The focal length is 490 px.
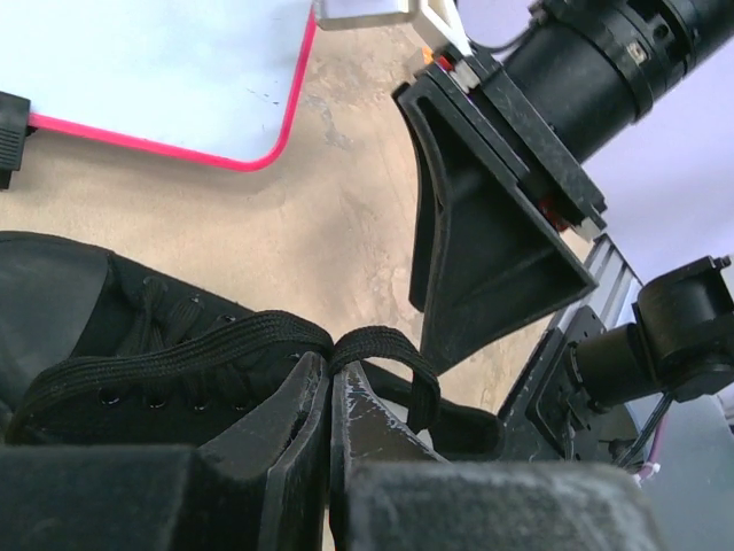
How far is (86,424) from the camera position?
17.9 centimetres

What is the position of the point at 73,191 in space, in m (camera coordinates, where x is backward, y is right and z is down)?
(-0.241, -0.146, -0.042)

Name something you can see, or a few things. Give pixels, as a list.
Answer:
- black lace (209, 342)

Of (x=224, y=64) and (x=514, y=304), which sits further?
(x=224, y=64)

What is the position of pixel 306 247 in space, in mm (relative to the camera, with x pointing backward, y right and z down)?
(-325, -40, -18)

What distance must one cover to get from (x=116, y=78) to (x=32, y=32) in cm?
3.5

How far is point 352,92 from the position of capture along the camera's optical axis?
1.478ft

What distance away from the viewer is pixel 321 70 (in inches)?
17.17

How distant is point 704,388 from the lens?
1.220 ft

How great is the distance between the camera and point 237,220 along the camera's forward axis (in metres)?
0.299

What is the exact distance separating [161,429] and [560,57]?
8.06 inches

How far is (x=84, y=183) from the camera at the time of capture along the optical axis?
0.246 metres

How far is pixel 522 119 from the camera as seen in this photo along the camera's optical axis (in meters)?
0.172

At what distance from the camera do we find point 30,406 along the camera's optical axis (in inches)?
6.39

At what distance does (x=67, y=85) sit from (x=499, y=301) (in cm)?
21.1

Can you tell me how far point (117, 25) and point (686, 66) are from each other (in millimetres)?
238

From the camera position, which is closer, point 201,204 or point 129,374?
point 129,374

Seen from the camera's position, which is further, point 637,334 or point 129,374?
point 637,334
